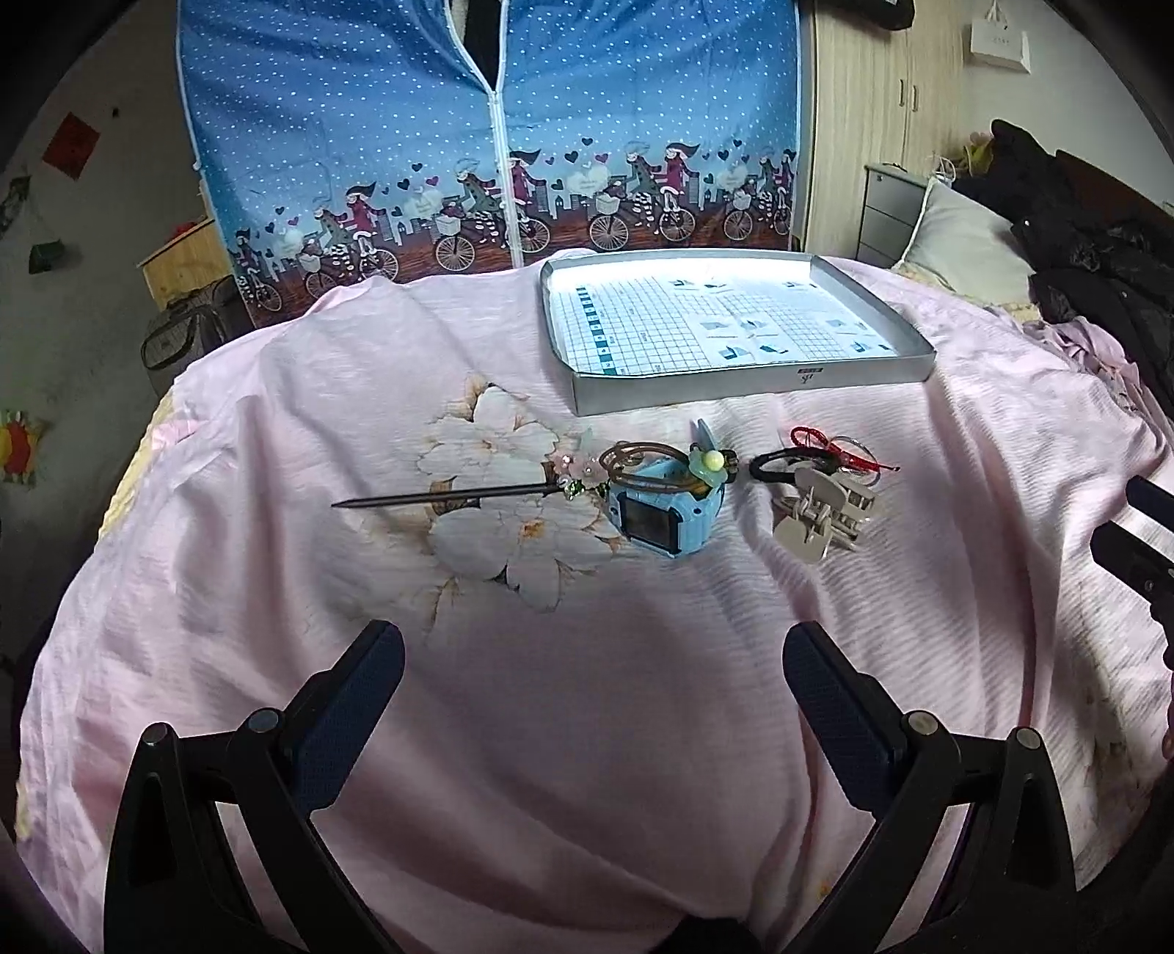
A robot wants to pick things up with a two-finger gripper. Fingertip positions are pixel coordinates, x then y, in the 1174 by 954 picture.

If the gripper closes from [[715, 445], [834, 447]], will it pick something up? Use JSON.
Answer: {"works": false, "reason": "slips"}

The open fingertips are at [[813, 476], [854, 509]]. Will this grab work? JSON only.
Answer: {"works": false, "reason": "too_narrow"}

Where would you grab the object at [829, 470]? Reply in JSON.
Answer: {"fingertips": [[762, 499], [883, 496]]}

